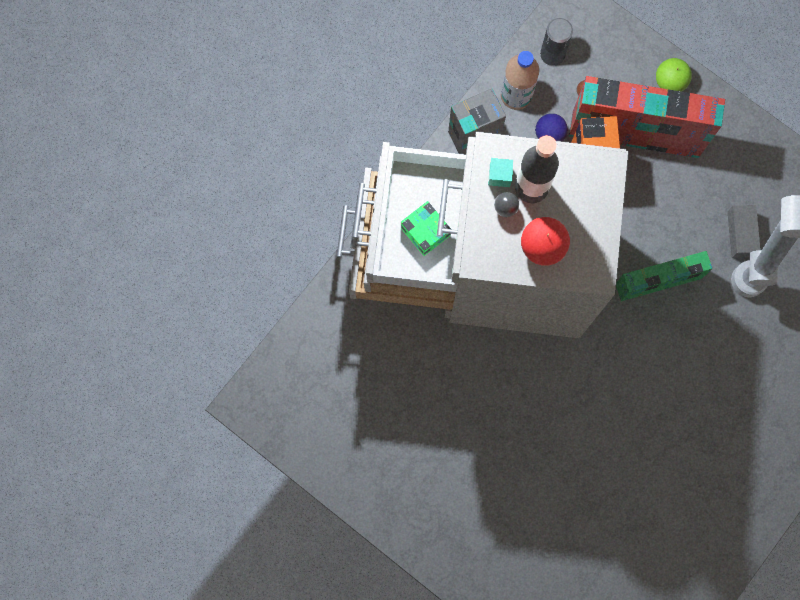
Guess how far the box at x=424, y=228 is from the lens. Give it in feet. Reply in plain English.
The distance from the camera to the box at x=424, y=228 comes out to 7.8 ft.
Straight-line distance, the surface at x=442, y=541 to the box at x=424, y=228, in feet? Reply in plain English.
Measured in 3D, the distance from the surface at x=442, y=541 to the box at x=424, y=228 is 2.1 ft.
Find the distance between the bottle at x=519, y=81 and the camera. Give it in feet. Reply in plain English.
The bottle at x=519, y=81 has a depth from the camera of 8.5 ft.
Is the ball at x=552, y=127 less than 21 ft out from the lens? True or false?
True.
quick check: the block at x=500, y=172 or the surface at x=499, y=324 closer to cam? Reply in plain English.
Between the block at x=500, y=172 and the surface at x=499, y=324, the one more in the foreground is the block at x=500, y=172.
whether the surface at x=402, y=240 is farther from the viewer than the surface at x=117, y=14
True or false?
False.
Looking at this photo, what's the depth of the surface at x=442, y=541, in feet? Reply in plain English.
In this image, the depth of the surface at x=442, y=541 is roughly 8.5 ft.
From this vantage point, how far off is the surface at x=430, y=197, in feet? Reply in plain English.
Seen from the camera, the surface at x=430, y=197 lies at a depth of 8.0 ft.
